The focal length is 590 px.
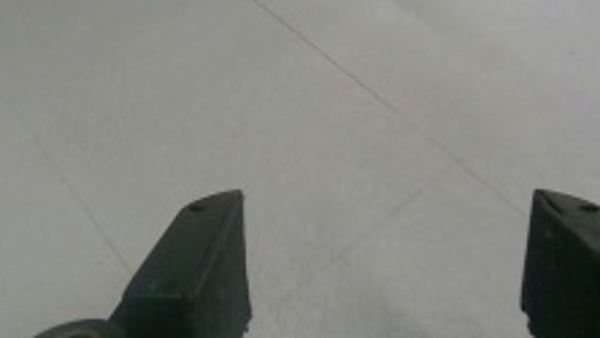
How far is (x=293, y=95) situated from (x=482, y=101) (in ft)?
0.200

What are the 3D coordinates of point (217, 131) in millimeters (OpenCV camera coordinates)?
(-26, -12, 191)

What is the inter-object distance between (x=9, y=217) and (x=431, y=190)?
0.412 ft

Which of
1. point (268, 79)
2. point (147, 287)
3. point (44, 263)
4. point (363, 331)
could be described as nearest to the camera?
point (147, 287)

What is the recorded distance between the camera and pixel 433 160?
17.4 cm

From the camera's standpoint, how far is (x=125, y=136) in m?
0.193

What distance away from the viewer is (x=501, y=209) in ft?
0.533

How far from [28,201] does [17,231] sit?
0.010 meters

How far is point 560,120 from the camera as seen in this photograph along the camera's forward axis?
0.584ft

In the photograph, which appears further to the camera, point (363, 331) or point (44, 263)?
point (44, 263)

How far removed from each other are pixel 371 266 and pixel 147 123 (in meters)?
0.089

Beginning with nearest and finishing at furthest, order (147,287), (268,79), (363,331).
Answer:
(147,287), (363,331), (268,79)

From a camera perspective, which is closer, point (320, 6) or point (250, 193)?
point (250, 193)

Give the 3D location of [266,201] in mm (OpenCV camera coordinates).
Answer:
(-10, 10, 173)

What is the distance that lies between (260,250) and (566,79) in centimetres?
11.3

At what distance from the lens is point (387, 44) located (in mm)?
205

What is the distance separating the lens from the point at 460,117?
183 millimetres

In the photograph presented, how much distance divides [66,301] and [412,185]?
102mm

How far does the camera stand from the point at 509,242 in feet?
0.513

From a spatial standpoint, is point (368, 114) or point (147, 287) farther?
point (368, 114)

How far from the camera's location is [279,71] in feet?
0.666

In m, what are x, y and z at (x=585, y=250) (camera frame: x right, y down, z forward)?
(0.039, 0.011, 0.078)

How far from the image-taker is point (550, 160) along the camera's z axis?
17.0cm
